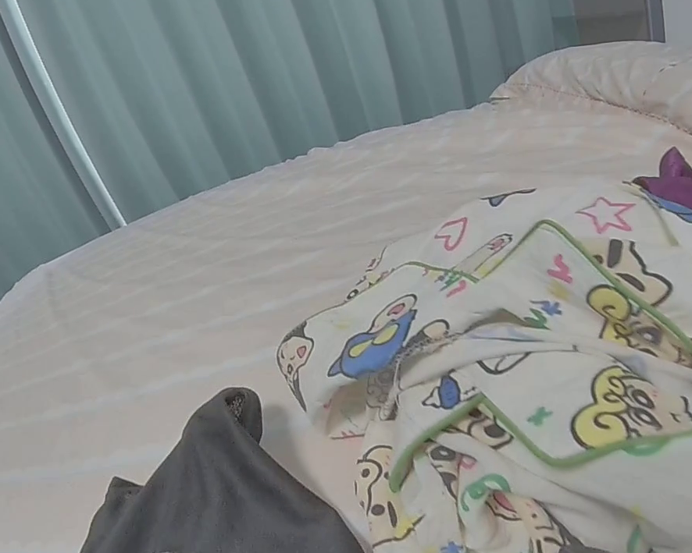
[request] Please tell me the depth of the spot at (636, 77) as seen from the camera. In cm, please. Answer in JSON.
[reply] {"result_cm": 52.9}
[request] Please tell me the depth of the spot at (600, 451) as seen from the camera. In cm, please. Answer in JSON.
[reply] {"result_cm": 9.3}
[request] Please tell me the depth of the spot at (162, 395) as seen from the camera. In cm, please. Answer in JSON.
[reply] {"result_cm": 31.3}
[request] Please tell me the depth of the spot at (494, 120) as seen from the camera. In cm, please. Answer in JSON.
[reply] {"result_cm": 71.2}
